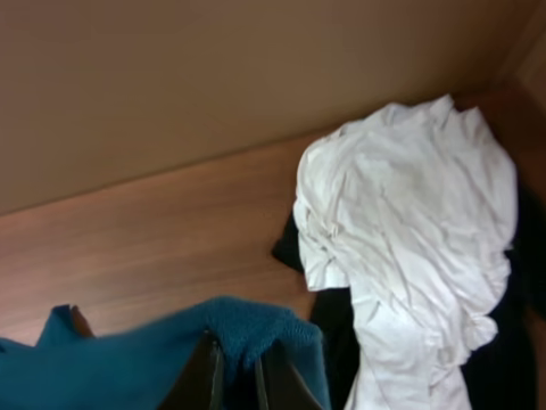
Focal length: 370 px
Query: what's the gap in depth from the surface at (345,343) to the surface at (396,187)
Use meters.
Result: 0.096 m more distance.
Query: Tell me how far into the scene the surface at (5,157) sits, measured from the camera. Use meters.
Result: The camera is 0.565 m from the surface at (5,157).
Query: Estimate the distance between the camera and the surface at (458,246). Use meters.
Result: That's 0.524 m.
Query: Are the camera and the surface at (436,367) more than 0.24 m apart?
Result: yes
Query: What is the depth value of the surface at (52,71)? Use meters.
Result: The camera is 0.451 m from the surface at (52,71).
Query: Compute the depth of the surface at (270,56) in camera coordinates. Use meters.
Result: Approximately 0.512 m.
